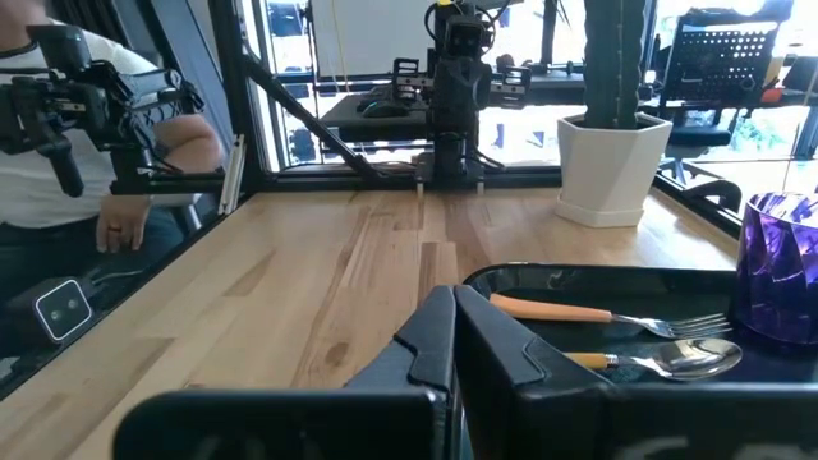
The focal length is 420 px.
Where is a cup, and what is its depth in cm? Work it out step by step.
Pixel: (773, 307)
Endpoints: (774, 193), (774, 339)
Span in pixels = 339 - 193 = 146 px
Real span ≈ 12.5 cm
Distance = focal length · real span / span in pixels = 420 · 12.5 / 146 = 36.0 cm
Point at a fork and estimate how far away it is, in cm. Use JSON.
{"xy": [711, 325], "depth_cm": 37.4}
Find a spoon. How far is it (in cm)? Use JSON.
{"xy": [692, 359], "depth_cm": 33.4}
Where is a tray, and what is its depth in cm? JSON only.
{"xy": [655, 293], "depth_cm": 42.1}
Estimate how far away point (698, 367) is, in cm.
32.7
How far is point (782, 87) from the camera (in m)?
2.130
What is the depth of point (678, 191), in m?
0.675
